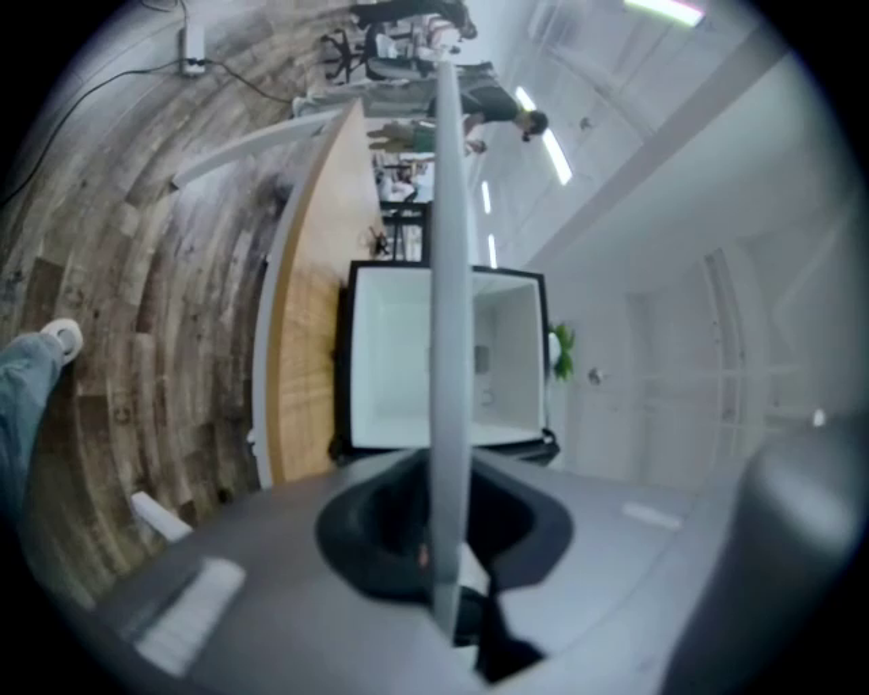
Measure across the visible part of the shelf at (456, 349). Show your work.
Actual span ~ 1.5 cm
Opposite edges: (431, 349), (473, 349)
Apparent span = 473 - 431 = 42 px
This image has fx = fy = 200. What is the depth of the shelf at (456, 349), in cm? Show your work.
Distance = focal length * actual span / apparent span = 200 * 1.5 / 42 = 7.1 cm
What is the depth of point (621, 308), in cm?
212.3
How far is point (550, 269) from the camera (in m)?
1.835
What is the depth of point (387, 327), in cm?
60.5
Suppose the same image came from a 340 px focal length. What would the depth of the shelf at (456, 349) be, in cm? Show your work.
Distance = focal length * actual span / apparent span = 340 * 1.5 / 42 = 12.1 cm
